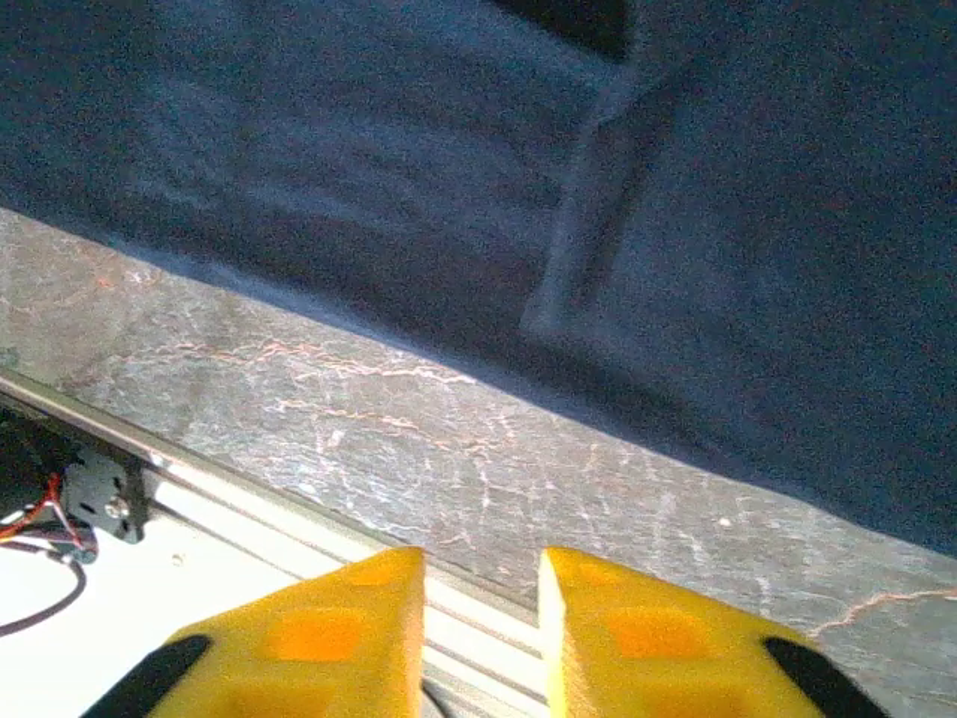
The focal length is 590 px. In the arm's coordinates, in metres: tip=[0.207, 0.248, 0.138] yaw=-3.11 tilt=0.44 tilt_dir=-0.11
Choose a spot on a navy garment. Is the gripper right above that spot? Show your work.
Navy garment: pixel (669, 223)
Spot straight below the gripper: (641, 331)
Offset right in the image ≈ 0.005 m
Offset up in the image ≈ 0.036 m
Image right, in the arm's axes = (cos(yaw), sin(yaw)) = (cos(-3.11), sin(-3.11)) = (-1.000, -0.032)
Image up, in the arm's axes = (-sin(yaw), cos(yaw)) = (0.032, -1.000)
Move = offset right × image right + offset up × image up = 0.005 × (-1.000, -0.032) + 0.036 × (0.032, -1.000) = (-0.004, -0.036) m
New position = tip + move = (0.207, 0.248) + (-0.004, -0.036) = (0.203, 0.212) m
Distance to move = √((-0.004)² + (-0.036)²) = 0.036 m
Lined up (within 0.02 m)? 0.036 ≥ 0.02, so no
